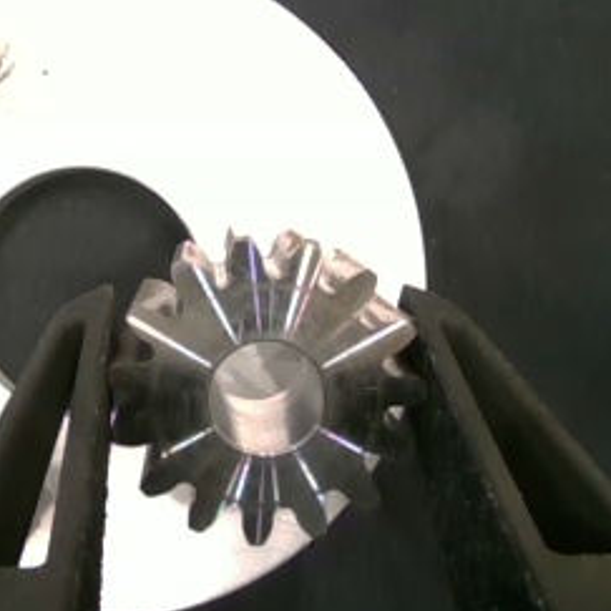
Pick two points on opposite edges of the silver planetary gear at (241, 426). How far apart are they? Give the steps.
Physical size ≈ 4.1 cm
Edges: (200, 528), (316, 245)
Size in pixels = sqrt((316 - 200)^2 + (528 - 245)^2) = 306 px
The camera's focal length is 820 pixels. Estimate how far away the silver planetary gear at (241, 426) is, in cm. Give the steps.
Distance = focal length * physical size / size in pixels = 820 * 4.1 / 306 = 11.0 cm
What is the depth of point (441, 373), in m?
0.099
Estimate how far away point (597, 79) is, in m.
0.162
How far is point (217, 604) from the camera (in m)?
0.177
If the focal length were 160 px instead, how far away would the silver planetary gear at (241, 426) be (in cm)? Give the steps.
Distance = focal length * physical size / size in pixels = 160 * 4.1 / 306 = 2.1 cm
